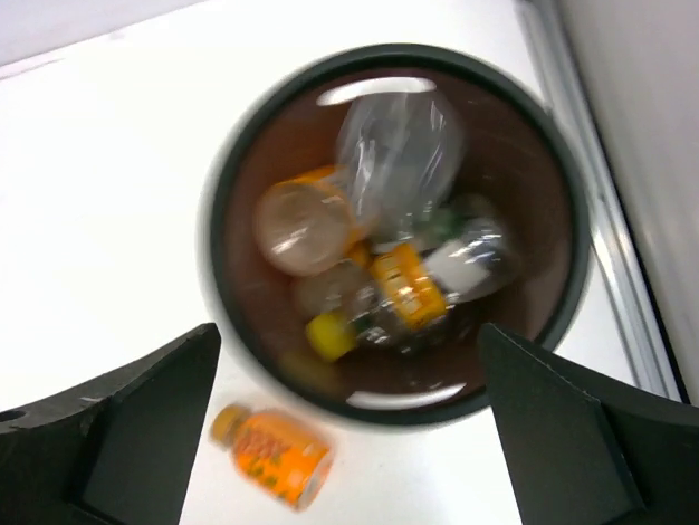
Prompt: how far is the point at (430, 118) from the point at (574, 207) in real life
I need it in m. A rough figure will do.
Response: 0.10 m

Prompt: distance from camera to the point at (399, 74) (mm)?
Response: 250 mm

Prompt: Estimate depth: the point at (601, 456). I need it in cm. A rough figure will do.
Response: 7 cm

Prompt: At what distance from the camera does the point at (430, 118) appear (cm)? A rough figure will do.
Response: 27 cm

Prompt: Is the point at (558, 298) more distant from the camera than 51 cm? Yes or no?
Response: no

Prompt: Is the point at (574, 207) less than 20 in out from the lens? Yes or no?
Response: yes

